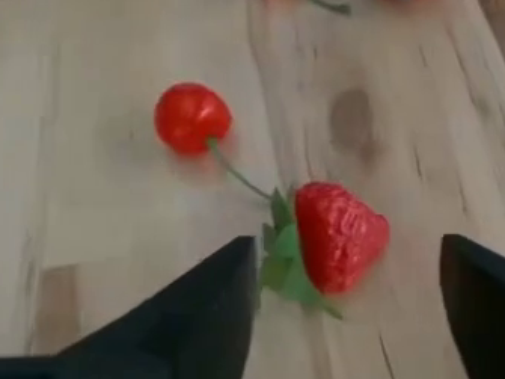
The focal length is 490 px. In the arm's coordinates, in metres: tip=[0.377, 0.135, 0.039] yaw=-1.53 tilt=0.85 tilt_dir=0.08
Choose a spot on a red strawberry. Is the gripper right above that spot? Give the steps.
Red strawberry: pixel (335, 234)
Where the gripper would land: (346, 295)
Offset right in the image ≈ -0.002 m
Offset up in the image ≈ 0.013 m
Image right, in the arm's axes = (cos(yaw), sin(yaw)) = (cos(-1.53), sin(-1.53)) = (0.041, -0.999)
Image up, in the arm's axes = (-sin(yaw), cos(yaw)) = (0.999, 0.041)
Move = offset right × image right + offset up × image up = -0.002 × (0.041, -0.999) + 0.013 × (0.999, 0.041) = (0.013, 0.003) m
New position = tip + move = (0.377, 0.135) + (0.013, 0.003) = (0.390, 0.138) m
Length of the move = √(0.013² + 0.003²) = 0.013 m
Lined up (within 0.02 m)? 0.013 < 0.02, so yes
